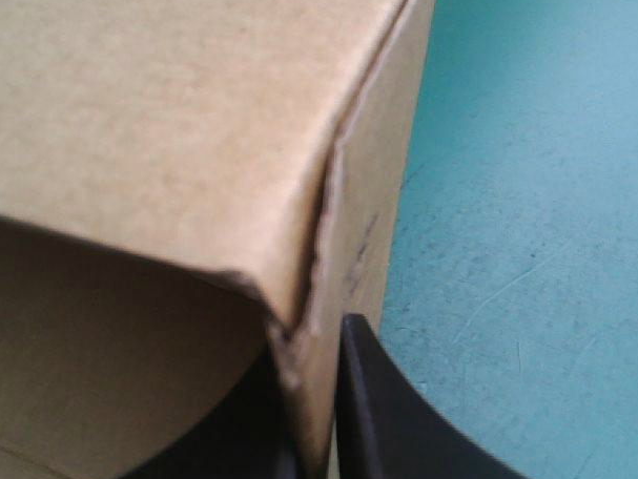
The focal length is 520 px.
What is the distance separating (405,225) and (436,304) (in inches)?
1.91

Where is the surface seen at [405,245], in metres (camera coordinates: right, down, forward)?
(0.046, 0.003, 0.280)

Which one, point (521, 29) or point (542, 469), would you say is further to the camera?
point (521, 29)

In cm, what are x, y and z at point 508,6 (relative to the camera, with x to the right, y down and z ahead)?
(14.4, -17.7, 39.0)

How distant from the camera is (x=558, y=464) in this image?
0.221 meters

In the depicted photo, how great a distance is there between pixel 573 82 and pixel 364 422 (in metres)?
0.337

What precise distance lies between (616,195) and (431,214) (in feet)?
0.341

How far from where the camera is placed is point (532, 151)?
31.3 cm

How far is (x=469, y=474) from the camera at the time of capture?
6.4 cm

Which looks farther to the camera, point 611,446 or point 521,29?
point 521,29

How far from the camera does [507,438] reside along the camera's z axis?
0.227m

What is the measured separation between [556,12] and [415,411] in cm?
39.6

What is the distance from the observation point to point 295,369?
7.4 cm

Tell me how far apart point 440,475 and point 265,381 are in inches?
1.36

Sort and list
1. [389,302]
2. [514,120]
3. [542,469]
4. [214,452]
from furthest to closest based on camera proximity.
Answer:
[514,120], [389,302], [542,469], [214,452]

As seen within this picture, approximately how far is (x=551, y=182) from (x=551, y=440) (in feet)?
0.470

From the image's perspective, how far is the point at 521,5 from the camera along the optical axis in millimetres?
390

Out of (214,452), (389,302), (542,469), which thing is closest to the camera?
(214,452)

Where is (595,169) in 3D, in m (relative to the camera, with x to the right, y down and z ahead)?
(0.161, -0.041, 0.304)

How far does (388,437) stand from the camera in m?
0.074

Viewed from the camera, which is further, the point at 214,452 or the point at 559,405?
the point at 559,405

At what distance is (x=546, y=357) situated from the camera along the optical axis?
24.5 centimetres

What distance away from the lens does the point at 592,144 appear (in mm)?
314
